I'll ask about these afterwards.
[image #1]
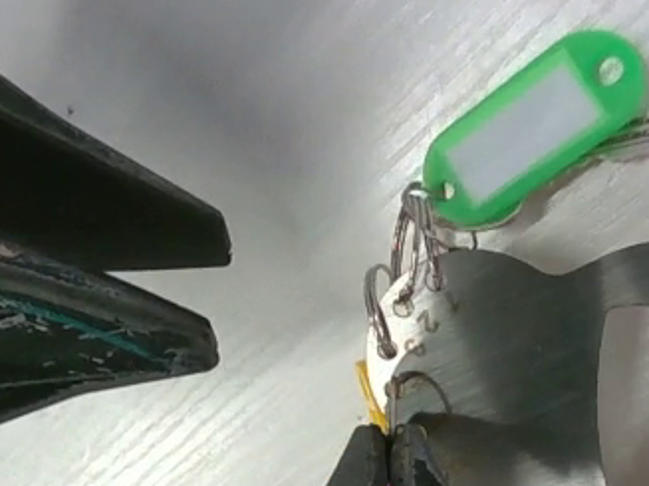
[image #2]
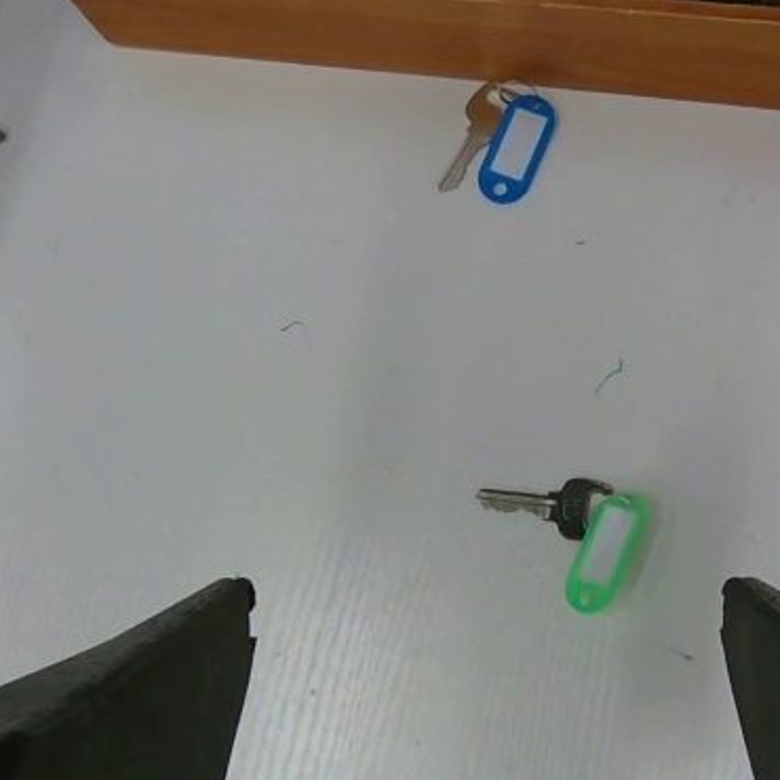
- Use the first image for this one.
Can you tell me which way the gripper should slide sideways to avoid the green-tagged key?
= left
